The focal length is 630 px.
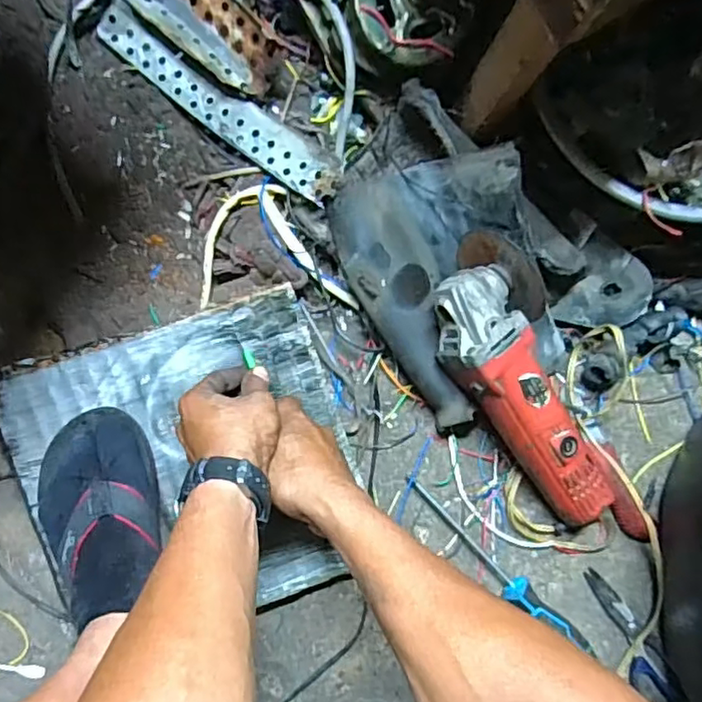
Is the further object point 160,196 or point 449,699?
point 160,196

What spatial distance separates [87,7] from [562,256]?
1.680 ft

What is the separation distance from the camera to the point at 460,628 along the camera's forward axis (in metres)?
0.35

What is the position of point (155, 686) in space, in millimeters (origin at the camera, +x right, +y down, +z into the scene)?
(-97, 167, 286)

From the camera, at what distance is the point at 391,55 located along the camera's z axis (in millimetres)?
590

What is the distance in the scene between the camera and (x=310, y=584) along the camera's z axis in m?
0.58

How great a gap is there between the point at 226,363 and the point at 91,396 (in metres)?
0.13

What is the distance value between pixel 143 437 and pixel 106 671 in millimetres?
276

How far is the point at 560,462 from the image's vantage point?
0.58 m

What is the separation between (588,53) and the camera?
62.4cm

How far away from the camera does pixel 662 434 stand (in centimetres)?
68.6

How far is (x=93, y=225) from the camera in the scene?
0.60 metres

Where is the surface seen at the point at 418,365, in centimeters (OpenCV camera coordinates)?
(5.9, 1.8, 60.2)

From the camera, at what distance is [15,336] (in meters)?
0.59

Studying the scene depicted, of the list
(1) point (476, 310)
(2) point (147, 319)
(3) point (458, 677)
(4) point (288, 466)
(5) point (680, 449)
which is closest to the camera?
(3) point (458, 677)

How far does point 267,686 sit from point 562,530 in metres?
0.33

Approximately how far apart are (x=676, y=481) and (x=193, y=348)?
0.48 m

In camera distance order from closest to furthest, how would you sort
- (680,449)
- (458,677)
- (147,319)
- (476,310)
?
(458,677) → (476,310) → (147,319) → (680,449)

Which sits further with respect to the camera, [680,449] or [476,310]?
[680,449]

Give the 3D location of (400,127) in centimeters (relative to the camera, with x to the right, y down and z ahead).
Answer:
(4.2, -20.6, 63.6)

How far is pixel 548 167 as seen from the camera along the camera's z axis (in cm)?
64.9

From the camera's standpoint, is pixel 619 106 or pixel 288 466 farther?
pixel 619 106
